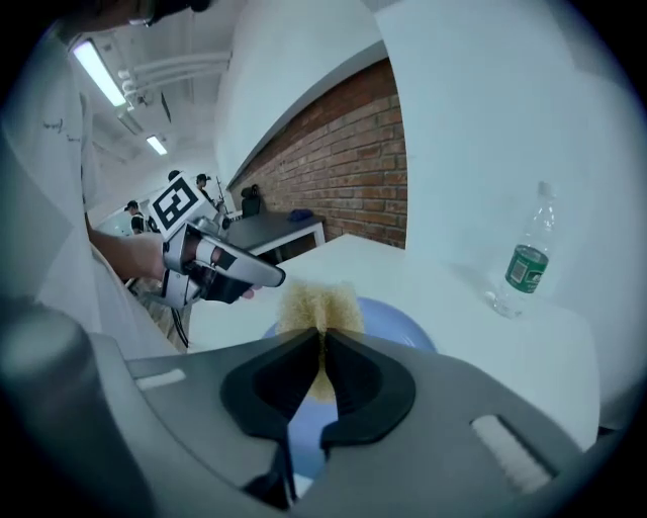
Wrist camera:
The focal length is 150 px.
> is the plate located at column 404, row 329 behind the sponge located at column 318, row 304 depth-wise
Yes.
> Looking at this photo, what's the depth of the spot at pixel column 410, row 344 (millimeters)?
177
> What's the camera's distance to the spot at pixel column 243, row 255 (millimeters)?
165
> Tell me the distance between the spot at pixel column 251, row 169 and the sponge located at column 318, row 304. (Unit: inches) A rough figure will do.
94
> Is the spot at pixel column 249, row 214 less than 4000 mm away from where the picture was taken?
Yes.
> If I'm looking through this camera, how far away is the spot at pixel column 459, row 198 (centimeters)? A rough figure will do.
26
